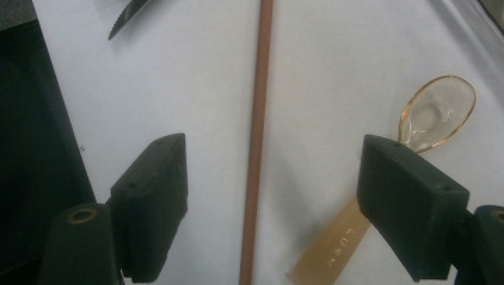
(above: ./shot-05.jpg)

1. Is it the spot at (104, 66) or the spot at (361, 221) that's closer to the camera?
The spot at (361, 221).
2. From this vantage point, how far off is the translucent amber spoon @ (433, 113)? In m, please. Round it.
0.17 m.
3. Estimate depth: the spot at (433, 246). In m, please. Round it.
0.07 m.
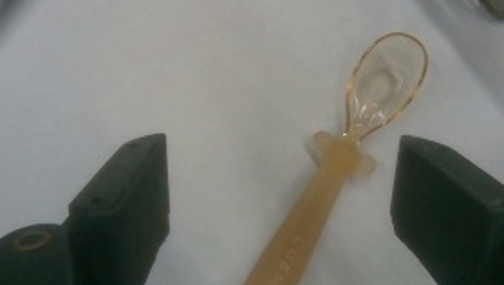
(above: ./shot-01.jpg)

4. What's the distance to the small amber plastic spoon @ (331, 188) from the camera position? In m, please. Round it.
0.15 m.
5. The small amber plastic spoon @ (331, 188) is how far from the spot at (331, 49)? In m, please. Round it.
0.06 m.
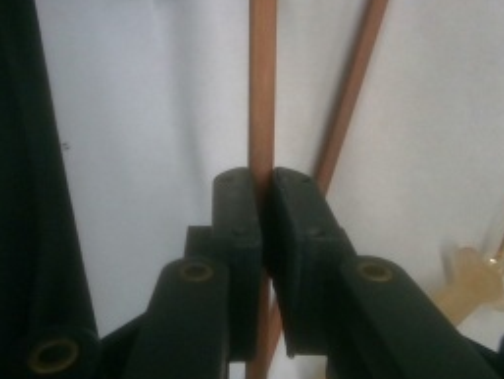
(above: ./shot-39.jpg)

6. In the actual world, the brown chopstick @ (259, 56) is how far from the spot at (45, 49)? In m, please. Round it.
0.11 m.
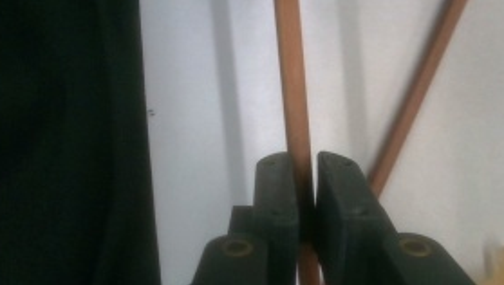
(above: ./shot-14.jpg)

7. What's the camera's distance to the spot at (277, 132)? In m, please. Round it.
0.16 m.
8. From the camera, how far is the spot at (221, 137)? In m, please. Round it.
0.16 m.
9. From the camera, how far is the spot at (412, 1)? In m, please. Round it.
0.17 m.
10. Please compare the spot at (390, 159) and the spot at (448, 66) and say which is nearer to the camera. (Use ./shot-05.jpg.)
The spot at (390, 159).
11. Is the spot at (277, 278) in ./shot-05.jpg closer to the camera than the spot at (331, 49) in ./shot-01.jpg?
Yes.
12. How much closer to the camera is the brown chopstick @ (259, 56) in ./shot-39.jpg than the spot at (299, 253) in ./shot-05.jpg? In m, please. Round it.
0.07 m.
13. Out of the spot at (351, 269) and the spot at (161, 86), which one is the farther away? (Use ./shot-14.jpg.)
The spot at (161, 86).
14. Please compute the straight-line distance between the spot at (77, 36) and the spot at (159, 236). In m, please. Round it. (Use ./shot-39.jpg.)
0.08 m.
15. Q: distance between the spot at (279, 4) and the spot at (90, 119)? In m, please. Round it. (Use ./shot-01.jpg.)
0.10 m.
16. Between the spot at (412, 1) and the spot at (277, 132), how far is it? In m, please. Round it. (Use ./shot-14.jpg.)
0.08 m.
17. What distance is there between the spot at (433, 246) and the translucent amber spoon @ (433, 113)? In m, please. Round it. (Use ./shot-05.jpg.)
0.12 m.
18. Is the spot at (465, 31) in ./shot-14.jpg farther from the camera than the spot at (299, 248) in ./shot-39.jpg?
Yes.
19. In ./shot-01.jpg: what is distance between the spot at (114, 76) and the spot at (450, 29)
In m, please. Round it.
0.15 m.
